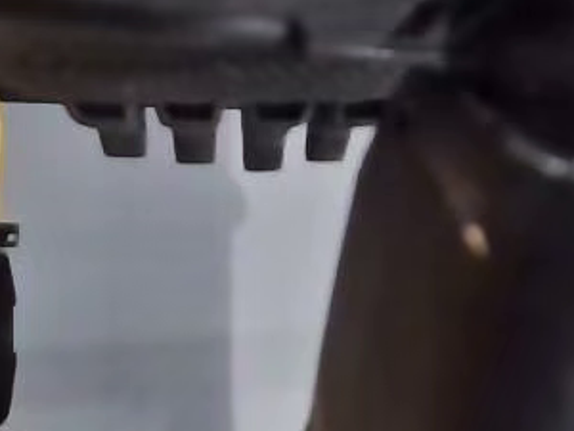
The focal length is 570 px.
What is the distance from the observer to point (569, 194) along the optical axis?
0.046 meters

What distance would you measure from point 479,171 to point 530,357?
0.052 ft

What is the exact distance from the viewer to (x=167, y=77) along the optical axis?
6.2 centimetres

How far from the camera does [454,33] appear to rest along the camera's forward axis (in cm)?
5.6

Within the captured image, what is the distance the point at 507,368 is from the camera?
0.050 meters

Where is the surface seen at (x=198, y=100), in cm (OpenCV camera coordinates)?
(-1.1, -1.4, 7.1)

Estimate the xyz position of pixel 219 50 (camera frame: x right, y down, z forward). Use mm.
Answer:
(-7, -16, 55)

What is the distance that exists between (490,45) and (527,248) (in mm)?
20

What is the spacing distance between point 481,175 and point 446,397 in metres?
0.021

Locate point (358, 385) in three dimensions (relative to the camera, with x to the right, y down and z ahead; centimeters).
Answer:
(0.8, 2.0, 6.7)

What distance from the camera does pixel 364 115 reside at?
107 mm

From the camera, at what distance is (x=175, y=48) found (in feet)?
0.178

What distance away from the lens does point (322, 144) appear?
133 mm

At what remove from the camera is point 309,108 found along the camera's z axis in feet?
0.355

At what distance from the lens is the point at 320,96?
69mm

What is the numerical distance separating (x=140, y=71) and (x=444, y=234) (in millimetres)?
35

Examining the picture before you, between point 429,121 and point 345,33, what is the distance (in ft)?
0.041
